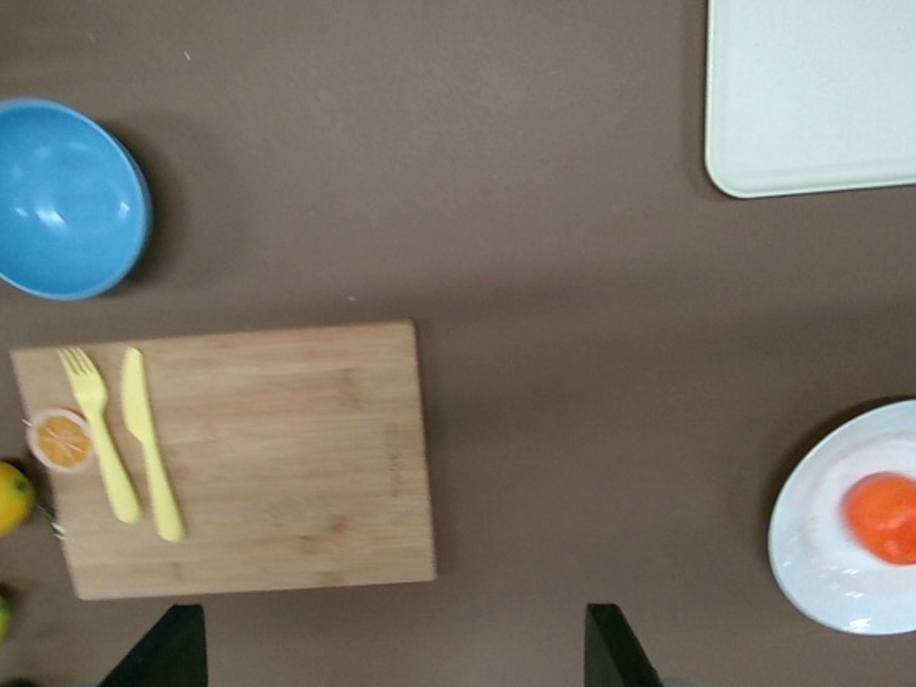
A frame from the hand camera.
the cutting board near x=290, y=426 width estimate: 12.8 inches.
